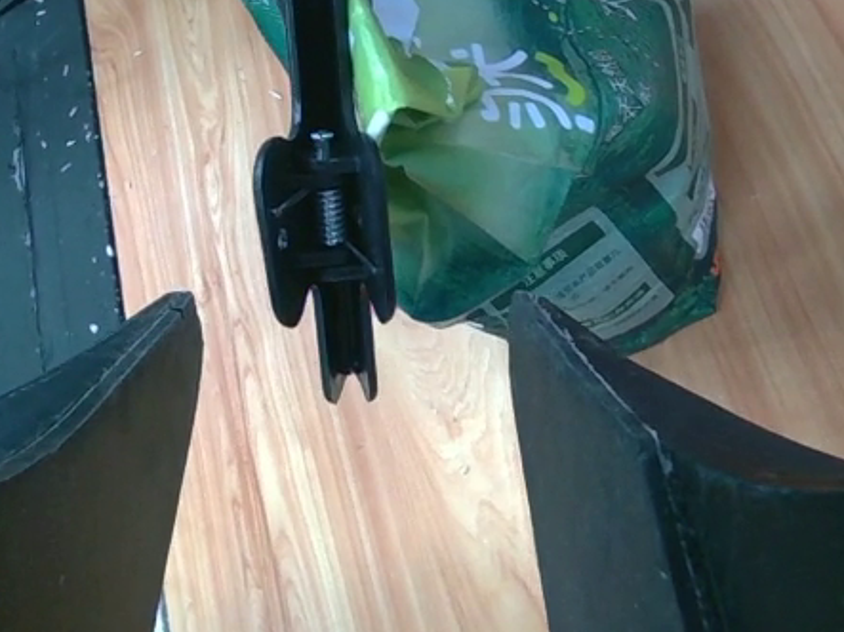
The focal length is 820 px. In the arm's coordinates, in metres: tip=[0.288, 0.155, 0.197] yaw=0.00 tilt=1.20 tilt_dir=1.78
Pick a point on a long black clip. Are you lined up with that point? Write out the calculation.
Long black clip: at (317, 170)
Spot straight below the gripper: (344, 326)
Gap right in the picture ~ 0.004 m
Gap up in the picture ~ 0.026 m
Picture right, in the arm's axes = (cos(yaw), sin(yaw)) = (cos(0.00), sin(0.00)) = (1.000, 0.000)
Picture up, in the arm's axes = (-sin(yaw), cos(yaw)) = (0.000, 1.000)
Move = gap right * picture right + gap up * picture up = 0.004 * (1.000, 0.000) + 0.026 * (0.000, 1.000) = (0.004, 0.026) m
New position = tip + move = (0.288, 0.155) + (0.004, 0.026) = (0.292, 0.181) m
Length of the move = sqrt(0.004**2 + 0.026**2) = 0.026 m
Lined up (within 0.02 m)? 0.026 >= 0.02, so no
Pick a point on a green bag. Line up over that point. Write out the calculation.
Green bag: at (530, 103)
Spot straight below the gripper: (344, 326)
Gap right in the picture ~ 0.031 m
Gap up in the picture ~ 0.050 m
Picture right, in the arm's axes = (cos(yaw), sin(yaw)) = (cos(0.00), sin(0.00)) = (1.000, 0.000)
Picture up, in the arm's axes = (-sin(yaw), cos(yaw)) = (0.000, 1.000)
Move = gap right * picture right + gap up * picture up = 0.031 * (1.000, 0.000) + 0.050 * (0.000, 1.000) = (0.031, 0.050) m
New position = tip + move = (0.288, 0.155) + (0.031, 0.050) = (0.319, 0.205) m
Length of the move = sqrt(0.031**2 + 0.050**2) = 0.059 m
Already lined up (within 0.02 m)? 0.059 >= 0.02, so no
